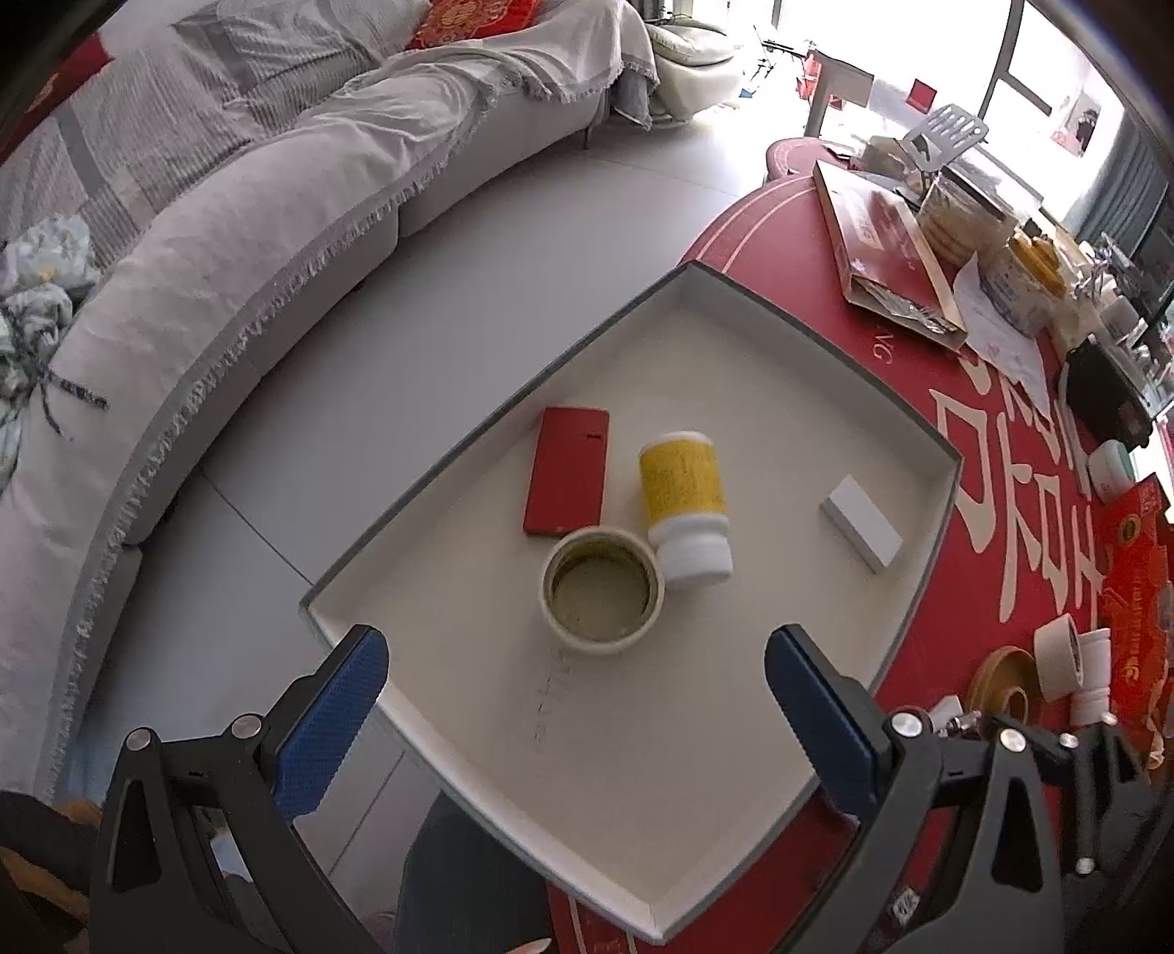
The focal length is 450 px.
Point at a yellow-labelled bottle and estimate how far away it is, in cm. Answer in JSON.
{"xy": [679, 465], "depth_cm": 18.4}
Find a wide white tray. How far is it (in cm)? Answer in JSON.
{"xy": [642, 773], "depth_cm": 16.8}
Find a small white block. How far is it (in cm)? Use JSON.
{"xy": [850, 508], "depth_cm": 20.3}
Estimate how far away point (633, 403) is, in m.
0.243
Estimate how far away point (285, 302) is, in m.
0.556
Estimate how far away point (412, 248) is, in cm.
99.0
